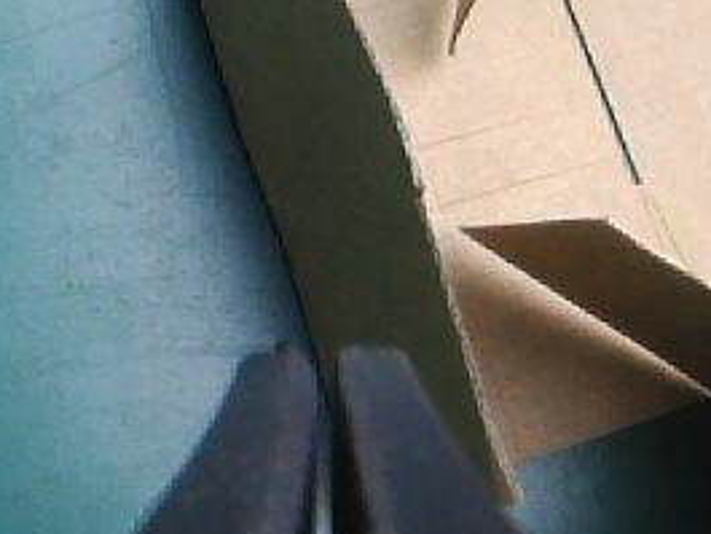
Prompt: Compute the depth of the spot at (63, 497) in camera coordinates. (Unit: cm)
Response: about 32.6 centimeters

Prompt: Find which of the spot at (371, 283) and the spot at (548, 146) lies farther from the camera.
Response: the spot at (548, 146)

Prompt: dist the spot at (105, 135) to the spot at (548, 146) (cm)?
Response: about 11.9 centimeters

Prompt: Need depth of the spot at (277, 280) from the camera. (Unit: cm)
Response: about 34.6 centimeters

